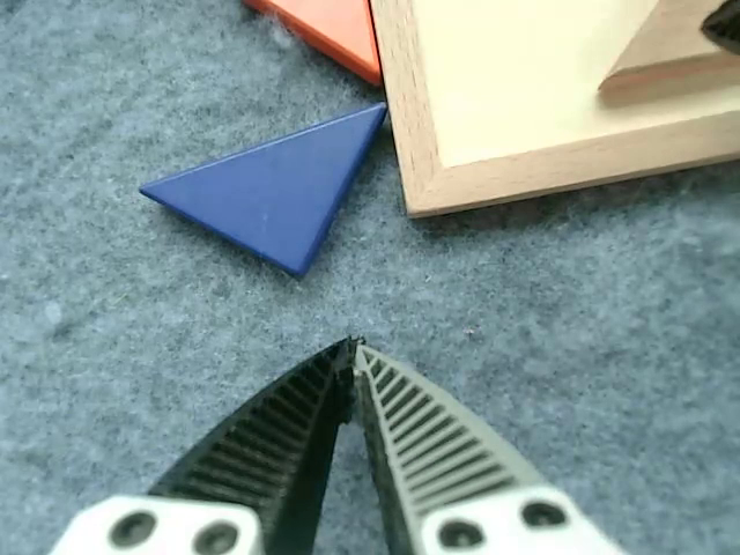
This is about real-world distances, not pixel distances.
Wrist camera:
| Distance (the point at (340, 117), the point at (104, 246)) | 0.073m. |
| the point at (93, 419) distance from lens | 0.140m. |
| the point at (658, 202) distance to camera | 0.129m. |
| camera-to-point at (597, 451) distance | 0.127m. |
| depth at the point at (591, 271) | 0.130m. |
